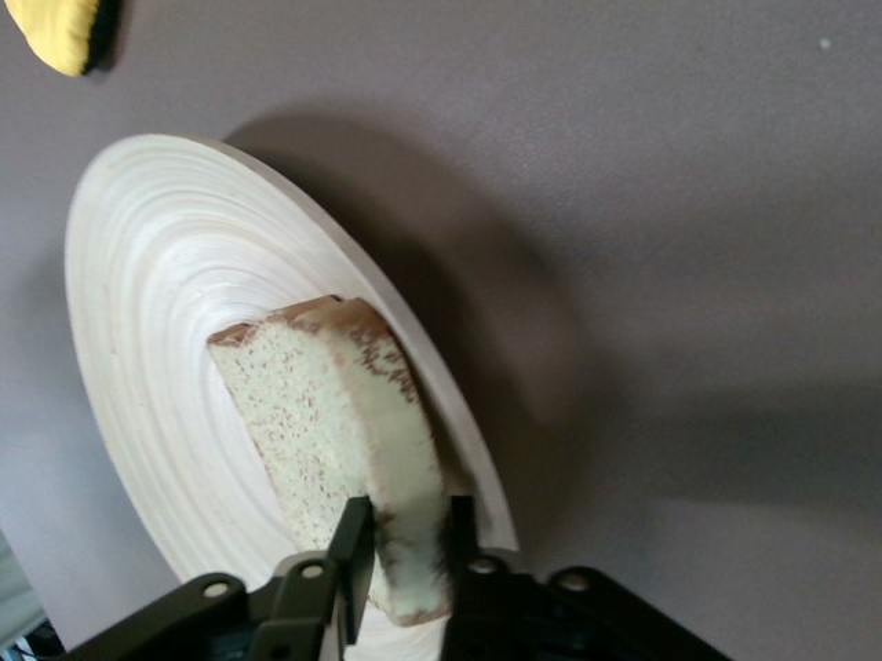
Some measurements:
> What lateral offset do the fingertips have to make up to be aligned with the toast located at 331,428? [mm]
For the toast located at 331,428: 23 millimeters left.
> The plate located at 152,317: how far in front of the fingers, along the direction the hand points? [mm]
The plate located at 152,317 is 123 millimeters ahead.
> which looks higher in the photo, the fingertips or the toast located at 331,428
The toast located at 331,428 is higher in the photo.
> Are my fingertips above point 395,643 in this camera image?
Yes.
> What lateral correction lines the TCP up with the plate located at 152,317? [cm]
I'd say 14 centimeters left.
